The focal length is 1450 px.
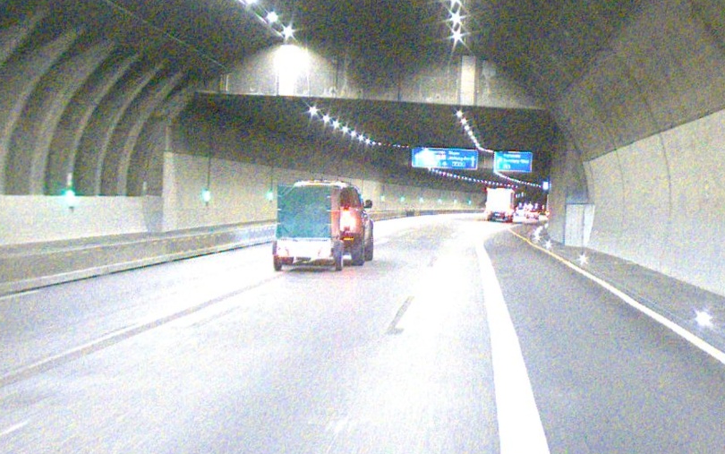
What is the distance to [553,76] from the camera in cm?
4454

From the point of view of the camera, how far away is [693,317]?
19.9m

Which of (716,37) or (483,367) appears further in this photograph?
(716,37)

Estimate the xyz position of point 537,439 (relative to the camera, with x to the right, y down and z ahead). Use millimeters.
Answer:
(1177, 1361, 9686)

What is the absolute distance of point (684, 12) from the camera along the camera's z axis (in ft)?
73.8

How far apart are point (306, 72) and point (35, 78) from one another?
1821 cm

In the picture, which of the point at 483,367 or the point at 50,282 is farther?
the point at 50,282

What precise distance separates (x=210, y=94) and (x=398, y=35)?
24.8 feet

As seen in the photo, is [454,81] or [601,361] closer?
[601,361]

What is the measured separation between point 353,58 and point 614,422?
46.2 m

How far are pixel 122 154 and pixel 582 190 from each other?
16.9 metres

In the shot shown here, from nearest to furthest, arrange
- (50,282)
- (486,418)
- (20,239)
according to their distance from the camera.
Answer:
(486,418) → (50,282) → (20,239)

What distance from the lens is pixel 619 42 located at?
98.4 ft

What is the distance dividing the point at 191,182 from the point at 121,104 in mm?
12740

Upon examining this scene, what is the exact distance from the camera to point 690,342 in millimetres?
16784

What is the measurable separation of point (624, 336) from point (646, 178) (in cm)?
1918

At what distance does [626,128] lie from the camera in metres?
36.9

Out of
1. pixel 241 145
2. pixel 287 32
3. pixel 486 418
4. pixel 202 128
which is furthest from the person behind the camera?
pixel 241 145

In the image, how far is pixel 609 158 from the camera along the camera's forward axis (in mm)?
44217

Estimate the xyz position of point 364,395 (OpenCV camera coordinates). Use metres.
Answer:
(0.03, 1.30, 11.82)

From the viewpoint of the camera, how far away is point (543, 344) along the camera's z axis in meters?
16.5

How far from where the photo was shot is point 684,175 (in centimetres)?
2972

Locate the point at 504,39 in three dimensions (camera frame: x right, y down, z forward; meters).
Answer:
(4.56, -5.77, 46.40)
